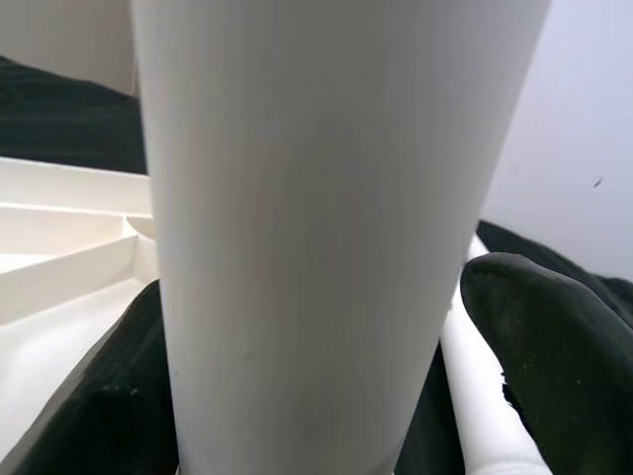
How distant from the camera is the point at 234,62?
44 millimetres

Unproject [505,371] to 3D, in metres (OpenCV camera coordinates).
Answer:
(0.038, 0.028, 0.079)

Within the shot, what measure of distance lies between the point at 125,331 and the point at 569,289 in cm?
7.5

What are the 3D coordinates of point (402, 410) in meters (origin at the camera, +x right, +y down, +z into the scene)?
(0.014, 0.029, 0.065)

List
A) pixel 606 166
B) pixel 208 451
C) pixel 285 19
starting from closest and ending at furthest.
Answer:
pixel 285 19
pixel 208 451
pixel 606 166

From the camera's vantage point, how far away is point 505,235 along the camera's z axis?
0.511 metres

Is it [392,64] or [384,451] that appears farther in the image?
[384,451]

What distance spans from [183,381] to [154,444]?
1.1cm

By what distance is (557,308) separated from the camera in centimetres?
6.8

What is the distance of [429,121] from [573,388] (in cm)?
4.9

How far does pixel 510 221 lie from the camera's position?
50.2cm

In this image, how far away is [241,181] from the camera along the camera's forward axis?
0.048 m

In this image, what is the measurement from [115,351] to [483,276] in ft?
0.238

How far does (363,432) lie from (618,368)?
0.125 feet

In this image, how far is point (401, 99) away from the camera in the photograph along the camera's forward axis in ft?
0.143

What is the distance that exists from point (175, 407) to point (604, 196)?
54.1cm

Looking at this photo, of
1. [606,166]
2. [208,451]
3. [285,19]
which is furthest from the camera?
[606,166]

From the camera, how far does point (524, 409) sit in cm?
7.3

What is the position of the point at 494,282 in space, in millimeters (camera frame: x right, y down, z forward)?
(37, 11, 84)

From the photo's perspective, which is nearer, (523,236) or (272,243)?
(272,243)

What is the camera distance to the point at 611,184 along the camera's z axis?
0.455m

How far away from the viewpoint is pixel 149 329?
6.6 centimetres

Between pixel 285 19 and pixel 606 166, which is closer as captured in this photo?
pixel 285 19
